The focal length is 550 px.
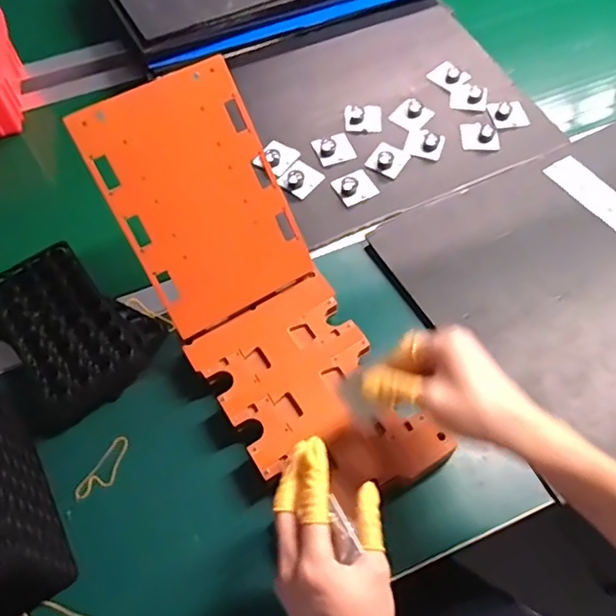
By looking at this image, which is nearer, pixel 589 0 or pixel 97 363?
pixel 97 363

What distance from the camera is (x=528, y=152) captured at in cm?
72.6

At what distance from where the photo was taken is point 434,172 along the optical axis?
71.7 centimetres

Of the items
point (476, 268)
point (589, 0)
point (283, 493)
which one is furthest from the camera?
point (589, 0)

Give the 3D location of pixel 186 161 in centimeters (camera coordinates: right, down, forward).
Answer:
(-11.7, -14.1, 52.7)

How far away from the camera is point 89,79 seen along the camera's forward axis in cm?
88.7

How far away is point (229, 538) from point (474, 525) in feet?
0.790

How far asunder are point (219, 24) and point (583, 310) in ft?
2.046

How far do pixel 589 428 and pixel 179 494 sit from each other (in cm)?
40.1

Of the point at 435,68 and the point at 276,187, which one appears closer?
the point at 276,187

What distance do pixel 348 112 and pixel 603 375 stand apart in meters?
0.461

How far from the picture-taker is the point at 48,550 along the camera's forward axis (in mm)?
451

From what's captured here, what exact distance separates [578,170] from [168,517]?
0.629 m

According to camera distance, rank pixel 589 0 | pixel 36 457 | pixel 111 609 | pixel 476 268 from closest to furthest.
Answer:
pixel 111 609 → pixel 36 457 → pixel 476 268 → pixel 589 0

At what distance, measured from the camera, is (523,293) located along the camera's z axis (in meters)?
0.594

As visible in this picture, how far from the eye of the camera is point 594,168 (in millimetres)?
691

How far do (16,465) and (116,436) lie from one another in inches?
3.67

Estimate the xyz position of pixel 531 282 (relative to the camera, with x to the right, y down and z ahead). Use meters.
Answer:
(0.244, -0.028, 0.599)

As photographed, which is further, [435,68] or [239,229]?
[435,68]

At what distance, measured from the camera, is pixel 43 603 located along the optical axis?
46.9cm

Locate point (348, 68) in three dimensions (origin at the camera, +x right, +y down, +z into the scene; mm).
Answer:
(60, -358, 817)

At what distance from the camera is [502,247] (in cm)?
62.0

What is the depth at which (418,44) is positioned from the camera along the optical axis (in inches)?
33.01
